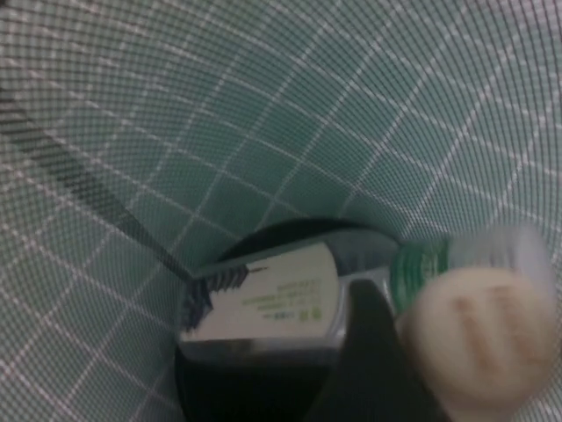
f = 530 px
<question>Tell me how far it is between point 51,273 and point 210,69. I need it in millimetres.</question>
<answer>216</answer>
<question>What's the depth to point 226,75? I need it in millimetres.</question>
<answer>466</answer>
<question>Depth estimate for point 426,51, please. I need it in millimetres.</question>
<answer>453</answer>
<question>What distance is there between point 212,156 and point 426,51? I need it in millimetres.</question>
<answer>202</answer>
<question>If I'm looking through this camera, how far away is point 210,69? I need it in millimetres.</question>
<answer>470</answer>
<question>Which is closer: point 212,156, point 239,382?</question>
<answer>point 239,382</answer>
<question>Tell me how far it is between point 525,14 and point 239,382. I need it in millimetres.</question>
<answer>348</answer>
